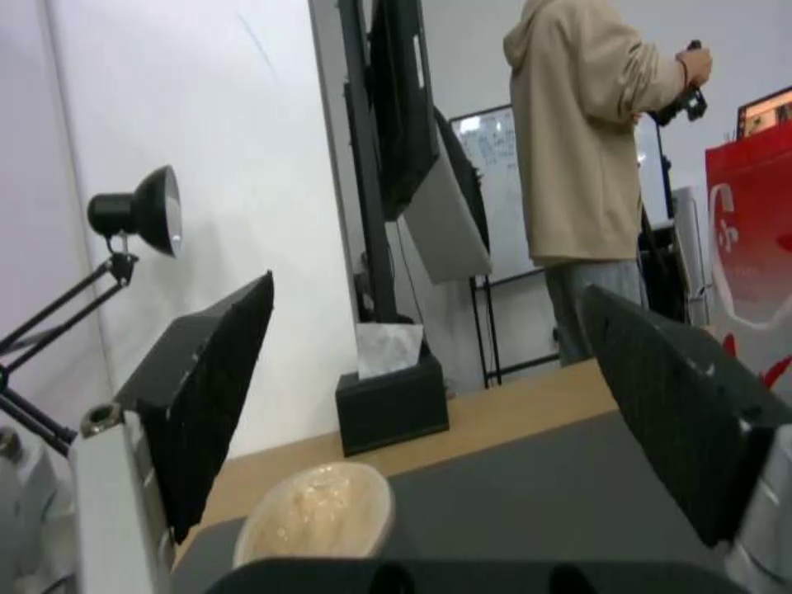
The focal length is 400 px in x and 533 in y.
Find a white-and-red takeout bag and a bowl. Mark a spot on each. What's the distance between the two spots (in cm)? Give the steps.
White-and-red takeout bag: at (747, 223), depth ~ 47.0 cm
Bowl: at (318, 512), depth ~ 47.9 cm
Difference across the image ~ 57.3 cm
Depth difference = 47.9 - 47.0 = 0.9 cm
Straight-line distance = sqrt(difference across the image**2 + depth difference**2) = sqrt(57.3**2 + 0.9**2) = 57.3 cm
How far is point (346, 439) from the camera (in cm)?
72.9
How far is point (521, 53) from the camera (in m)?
1.382
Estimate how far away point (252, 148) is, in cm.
87.4
